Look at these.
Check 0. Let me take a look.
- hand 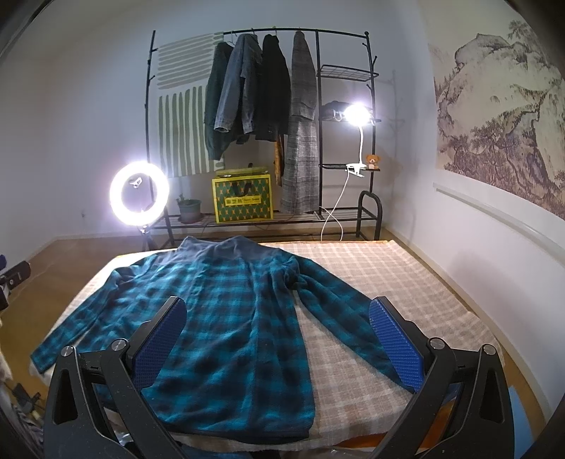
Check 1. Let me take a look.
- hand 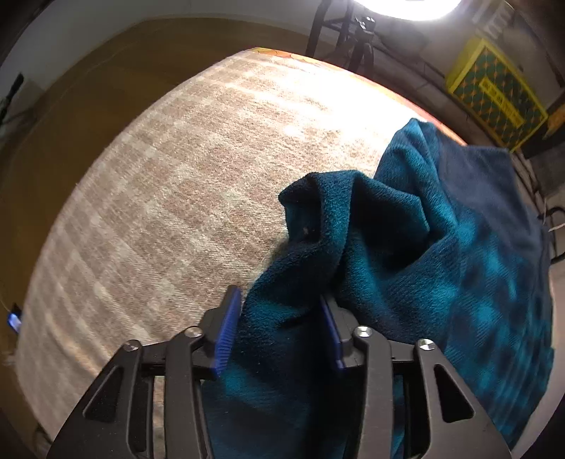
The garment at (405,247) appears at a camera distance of 11 centimetres.
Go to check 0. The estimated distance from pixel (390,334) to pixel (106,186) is 230 centimetres.
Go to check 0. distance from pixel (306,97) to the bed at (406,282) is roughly 87 centimetres
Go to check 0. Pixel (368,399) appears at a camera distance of 24 centimetres.
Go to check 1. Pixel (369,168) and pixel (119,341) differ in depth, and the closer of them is pixel (119,341).
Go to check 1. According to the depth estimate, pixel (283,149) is 17 centimetres from the camera.
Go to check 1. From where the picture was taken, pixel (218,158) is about 17 centimetres away.
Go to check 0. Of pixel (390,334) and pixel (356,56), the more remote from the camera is pixel (356,56).
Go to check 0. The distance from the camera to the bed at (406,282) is 54 centimetres.
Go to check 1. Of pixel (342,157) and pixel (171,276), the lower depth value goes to pixel (171,276).
